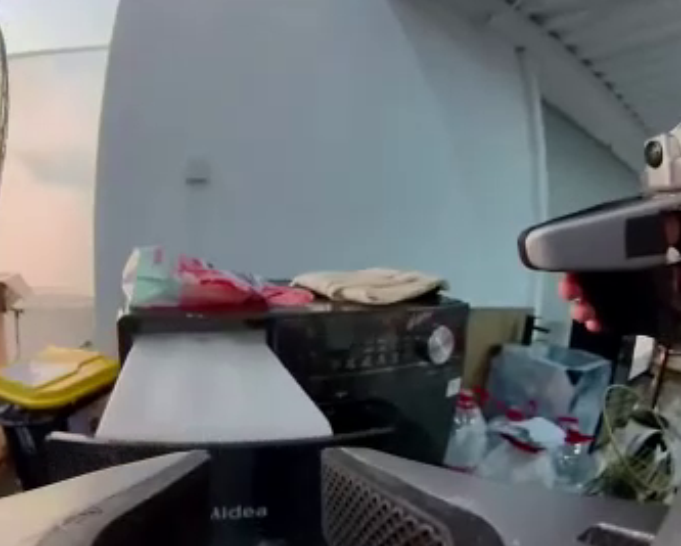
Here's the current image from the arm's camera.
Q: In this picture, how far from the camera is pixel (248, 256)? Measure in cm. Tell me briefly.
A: Pixel (248, 256) has a depth from the camera of 113.1 cm.
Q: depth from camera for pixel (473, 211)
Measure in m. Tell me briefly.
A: Pixel (473, 211) lies at roughly 1.682 m from the camera.
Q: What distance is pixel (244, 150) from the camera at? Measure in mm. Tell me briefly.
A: In this image, the depth of pixel (244, 150) is roughly 1101 mm.
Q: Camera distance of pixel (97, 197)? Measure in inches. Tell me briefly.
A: Pixel (97, 197) sits 33.5 in from the camera.
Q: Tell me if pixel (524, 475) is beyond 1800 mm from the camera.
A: No.
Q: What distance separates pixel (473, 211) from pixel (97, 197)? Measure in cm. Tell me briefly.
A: The Euclidean distance from pixel (473, 211) to pixel (97, 197) measures 175.2 cm.
